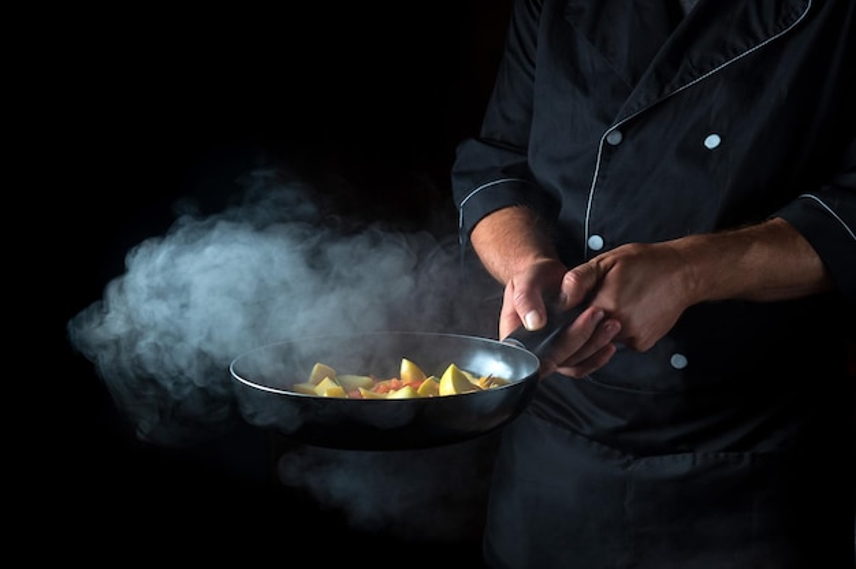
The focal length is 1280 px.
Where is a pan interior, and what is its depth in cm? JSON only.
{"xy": [380, 357], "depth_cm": 116.9}
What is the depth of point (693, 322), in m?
1.149
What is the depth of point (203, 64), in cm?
150.4
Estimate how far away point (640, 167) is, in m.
1.154
